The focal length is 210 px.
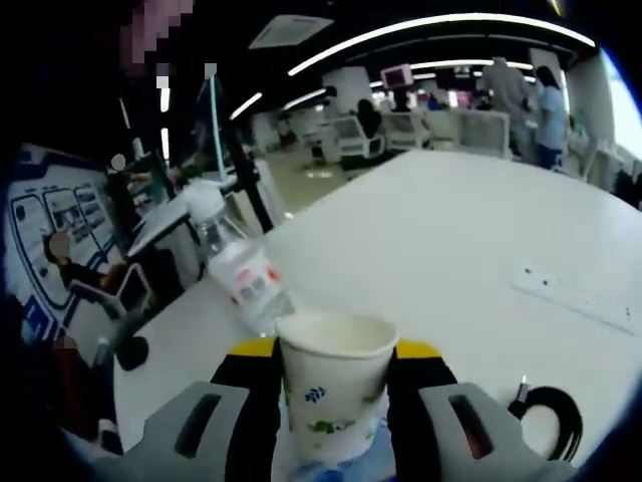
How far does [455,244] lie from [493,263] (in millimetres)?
67

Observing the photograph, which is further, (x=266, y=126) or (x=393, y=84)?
(x=266, y=126)

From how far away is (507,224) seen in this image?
0.275 metres

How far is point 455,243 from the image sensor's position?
0.280 metres

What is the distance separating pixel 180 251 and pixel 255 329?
5.125 feet

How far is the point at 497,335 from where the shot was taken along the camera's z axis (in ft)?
0.498

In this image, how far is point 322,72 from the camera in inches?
156.68

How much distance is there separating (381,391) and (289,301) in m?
0.165

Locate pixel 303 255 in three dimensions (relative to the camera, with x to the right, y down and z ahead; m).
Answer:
(-0.046, 0.017, 0.357)

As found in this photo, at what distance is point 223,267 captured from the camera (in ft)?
0.532

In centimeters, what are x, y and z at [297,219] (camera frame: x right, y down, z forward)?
(-7.7, -6.0, 48.4)

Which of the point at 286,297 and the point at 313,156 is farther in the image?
the point at 313,156

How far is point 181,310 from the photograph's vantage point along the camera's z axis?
312 mm

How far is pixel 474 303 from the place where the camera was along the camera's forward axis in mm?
193

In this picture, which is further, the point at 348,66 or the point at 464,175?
the point at 348,66

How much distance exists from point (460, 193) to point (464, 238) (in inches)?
6.94

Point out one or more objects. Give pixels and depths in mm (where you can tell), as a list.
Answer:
- cup [334,387]: 71 mm
- power strip [572,291]

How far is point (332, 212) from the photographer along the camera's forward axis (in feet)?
1.525
